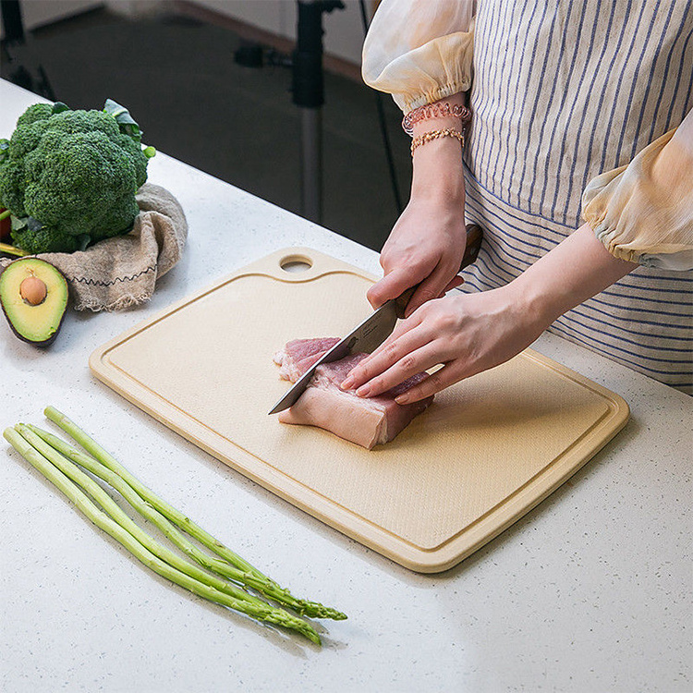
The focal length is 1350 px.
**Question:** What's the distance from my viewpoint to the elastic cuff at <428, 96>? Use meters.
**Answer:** roughly 1.210 meters

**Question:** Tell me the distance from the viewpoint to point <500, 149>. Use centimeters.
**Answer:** roughly 115.3 centimeters

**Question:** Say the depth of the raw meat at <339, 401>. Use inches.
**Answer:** roughly 41.5 inches

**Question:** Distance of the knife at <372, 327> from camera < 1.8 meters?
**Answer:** yes

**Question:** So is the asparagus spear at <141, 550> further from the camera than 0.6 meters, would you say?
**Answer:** yes

